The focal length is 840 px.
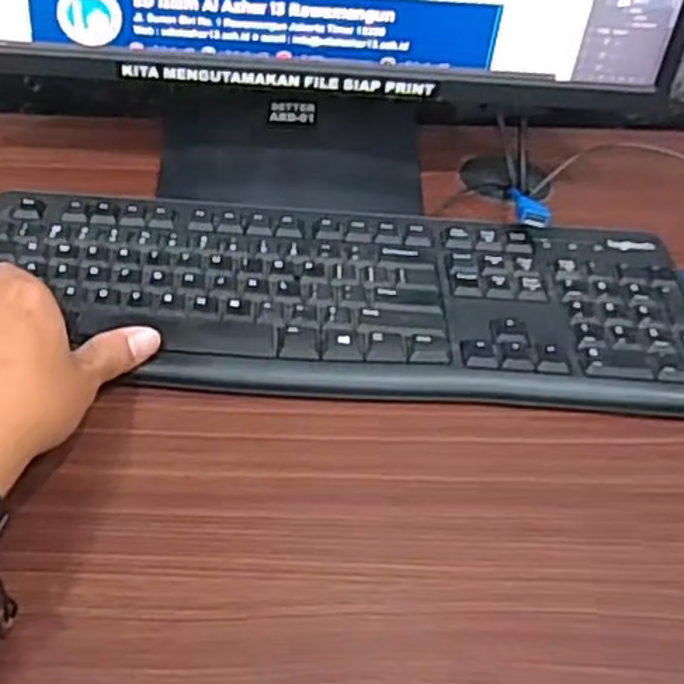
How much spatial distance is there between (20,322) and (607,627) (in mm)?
286

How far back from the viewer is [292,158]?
0.61 meters

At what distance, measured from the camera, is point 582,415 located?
1.519ft

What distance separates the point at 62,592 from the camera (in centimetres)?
36.8

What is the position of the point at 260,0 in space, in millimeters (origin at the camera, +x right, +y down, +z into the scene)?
(-53, -222, 521)

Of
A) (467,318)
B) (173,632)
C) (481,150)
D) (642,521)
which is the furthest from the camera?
(481,150)

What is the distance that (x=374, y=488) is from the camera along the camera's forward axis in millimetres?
422

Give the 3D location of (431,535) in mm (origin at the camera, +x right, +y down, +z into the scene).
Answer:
(39, 87, 409)

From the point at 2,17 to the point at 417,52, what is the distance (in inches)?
11.05

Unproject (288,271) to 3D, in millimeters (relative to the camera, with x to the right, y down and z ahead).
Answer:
(-34, -44, 505)

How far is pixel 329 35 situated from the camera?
538 millimetres

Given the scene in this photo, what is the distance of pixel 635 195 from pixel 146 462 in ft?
1.45

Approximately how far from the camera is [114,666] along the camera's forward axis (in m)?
0.35

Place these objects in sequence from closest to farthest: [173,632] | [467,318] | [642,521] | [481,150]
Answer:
1. [173,632]
2. [642,521]
3. [467,318]
4. [481,150]

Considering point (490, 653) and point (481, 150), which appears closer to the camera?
point (490, 653)

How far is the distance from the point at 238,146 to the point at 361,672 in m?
0.39

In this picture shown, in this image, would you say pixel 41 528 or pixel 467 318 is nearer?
pixel 41 528

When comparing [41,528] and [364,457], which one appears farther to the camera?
[364,457]

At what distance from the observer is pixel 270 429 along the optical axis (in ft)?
1.44

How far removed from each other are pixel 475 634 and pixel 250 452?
5.12 inches

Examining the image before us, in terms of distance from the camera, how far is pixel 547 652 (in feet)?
1.24

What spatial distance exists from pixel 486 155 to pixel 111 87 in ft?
1.02

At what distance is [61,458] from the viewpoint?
1.363 feet
